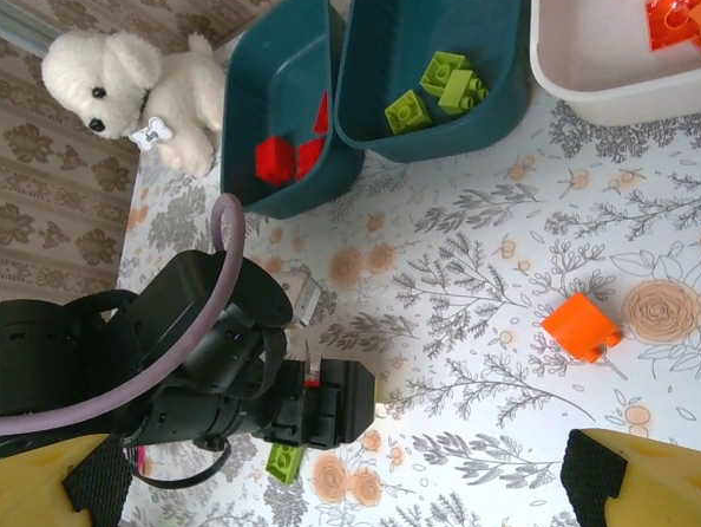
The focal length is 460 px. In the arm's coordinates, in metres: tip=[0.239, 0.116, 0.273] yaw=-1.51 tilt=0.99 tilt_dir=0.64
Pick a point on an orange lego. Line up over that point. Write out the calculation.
Orange lego: at (580, 327)
Going straight down, the gripper lands at: (614, 436)
Offset right in the picture ~ -0.002 m
Offset up in the picture ~ 0.064 m
Picture right, in the arm's axes = (cos(yaw), sin(yaw)) = (cos(-1.51), sin(-1.51)) = (0.061, -0.998)
Picture up, in the arm's axes = (-sin(yaw), cos(yaw)) = (0.998, 0.061)
Move = offset right * picture right + offset up * picture up = -0.002 * (0.061, -0.998) + 0.064 * (0.998, 0.061) = (0.064, 0.006) m
Target = tip + move = (0.239, 0.116) + (0.064, 0.006) = (0.303, 0.122) m
Distance to move = sqrt(0.064**2 + 0.006**2) = 0.064 m
Lined up before the move (within 0.02 m)? 0.064 >= 0.02, so no
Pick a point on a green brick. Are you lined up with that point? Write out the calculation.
Green brick: at (283, 461)
Going straight down, the gripper lands at: (614, 436)
Offset right in the picture ~ -0.284 m
Offset up in the picture ~ -0.018 m
Picture right, in the arm's axes = (cos(yaw), sin(yaw)) = (cos(-1.51), sin(-1.51)) = (0.061, -0.998)
Picture up, in the arm's axes = (-sin(yaw), cos(yaw)) = (0.998, 0.061)
Move = offset right * picture right + offset up * picture up = -0.284 * (0.061, -0.998) + (-0.018) * (0.998, 0.061) = (-0.035, 0.282) m
Target = tip + move = (0.239, 0.116) + (-0.035, 0.282) = (0.204, 0.398) m
Distance to move = sqrt((-0.035)**2 + 0.282**2) = 0.284 m
Lined up (within 0.02 m)? 0.284 >= 0.02, so no
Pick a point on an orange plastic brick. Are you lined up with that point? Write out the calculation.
Orange plastic brick: at (672, 26)
Going straight down, the gripper lands at: (614, 436)
Offset right in the picture ~ 0.085 m
Offset up in the picture ~ 0.248 m
Picture right, in the arm's axes = (cos(yaw), sin(yaw)) = (cos(-1.51), sin(-1.51)) = (0.061, -0.998)
Picture up, in the arm's axes = (-sin(yaw), cos(yaw)) = (0.998, 0.061)
Move = offset right * picture right + offset up * picture up = 0.085 * (0.061, -0.998) + 0.248 * (0.998, 0.061) = (0.253, -0.070) m
Target = tip + move = (0.239, 0.116) + (0.253, -0.070) = (0.492, 0.046) m
Distance to move = sqrt(0.253**2 + (-0.070)**2) = 0.263 m
Lined up (within 0.02 m)? 0.263 >= 0.02, so no
